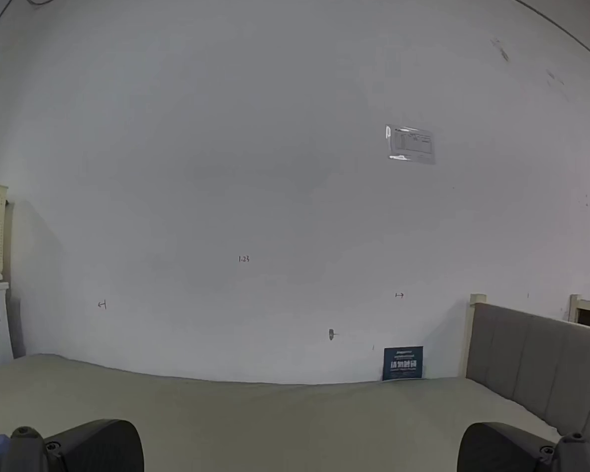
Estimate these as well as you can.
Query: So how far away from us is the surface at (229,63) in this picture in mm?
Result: 1137mm, roughly.
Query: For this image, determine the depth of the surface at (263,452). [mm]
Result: 516mm.
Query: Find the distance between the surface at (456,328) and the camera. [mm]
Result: It's about 1046mm away.
